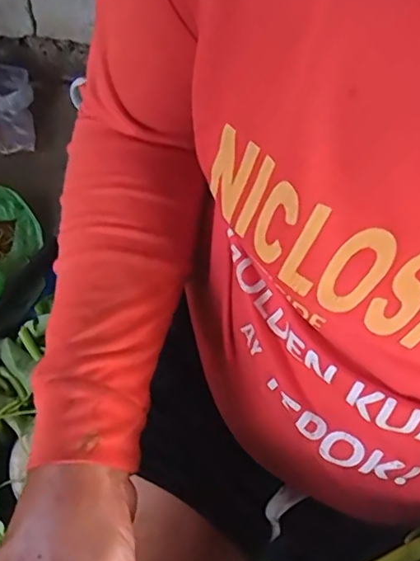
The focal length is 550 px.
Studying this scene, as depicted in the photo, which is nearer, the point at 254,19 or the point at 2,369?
the point at 254,19

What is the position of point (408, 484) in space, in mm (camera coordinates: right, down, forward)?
(111, 116, 324)

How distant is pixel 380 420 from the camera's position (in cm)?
29.4

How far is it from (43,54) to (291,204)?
83.5cm

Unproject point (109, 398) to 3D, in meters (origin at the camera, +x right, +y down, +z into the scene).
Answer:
(-0.054, 0.063, 0.283)

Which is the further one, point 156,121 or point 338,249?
point 156,121

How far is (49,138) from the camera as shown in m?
0.911

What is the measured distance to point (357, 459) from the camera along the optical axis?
319 millimetres

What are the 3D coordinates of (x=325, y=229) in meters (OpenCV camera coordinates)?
(0.051, -0.022, 0.255)

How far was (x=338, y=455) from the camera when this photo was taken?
0.323 meters

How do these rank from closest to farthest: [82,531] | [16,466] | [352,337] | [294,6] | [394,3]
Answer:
1. [394,3]
2. [294,6]
3. [82,531]
4. [352,337]
5. [16,466]

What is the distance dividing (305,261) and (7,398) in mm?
548

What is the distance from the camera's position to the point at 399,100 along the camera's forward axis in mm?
198

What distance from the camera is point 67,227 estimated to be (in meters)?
0.340

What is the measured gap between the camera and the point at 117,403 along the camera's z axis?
0.287 metres

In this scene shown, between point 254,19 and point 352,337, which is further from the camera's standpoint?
point 352,337

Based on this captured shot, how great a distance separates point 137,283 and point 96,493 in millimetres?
122

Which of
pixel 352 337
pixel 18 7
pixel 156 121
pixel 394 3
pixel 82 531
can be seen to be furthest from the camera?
pixel 18 7

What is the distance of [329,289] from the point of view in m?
0.278

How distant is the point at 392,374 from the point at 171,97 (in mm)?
191

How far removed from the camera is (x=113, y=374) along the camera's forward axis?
29.2 centimetres

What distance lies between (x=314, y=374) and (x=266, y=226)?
0.089 m

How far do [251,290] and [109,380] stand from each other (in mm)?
100
